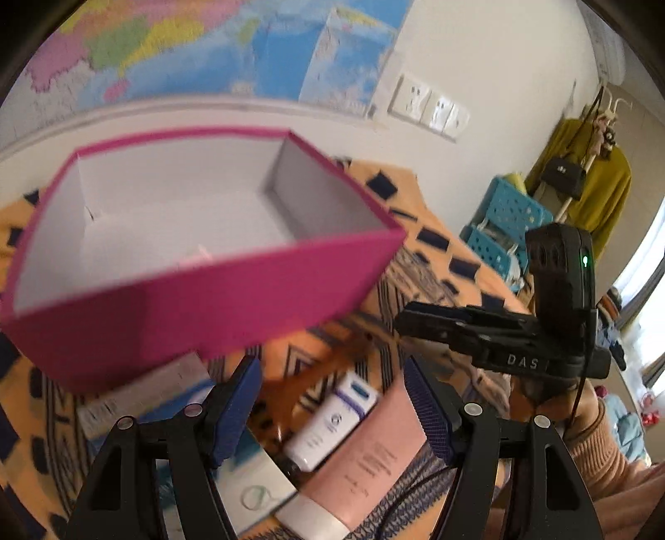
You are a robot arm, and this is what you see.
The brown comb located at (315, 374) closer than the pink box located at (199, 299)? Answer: No.
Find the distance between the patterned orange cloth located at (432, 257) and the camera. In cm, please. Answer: Approximately 39.0 cm.
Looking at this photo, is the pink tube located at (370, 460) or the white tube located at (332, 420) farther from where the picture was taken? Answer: The white tube.
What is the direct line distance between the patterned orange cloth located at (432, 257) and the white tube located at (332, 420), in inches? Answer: Approximately 12.3 in.
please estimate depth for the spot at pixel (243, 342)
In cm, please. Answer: Approximately 18.7 cm.
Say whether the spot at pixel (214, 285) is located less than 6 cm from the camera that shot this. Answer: No.
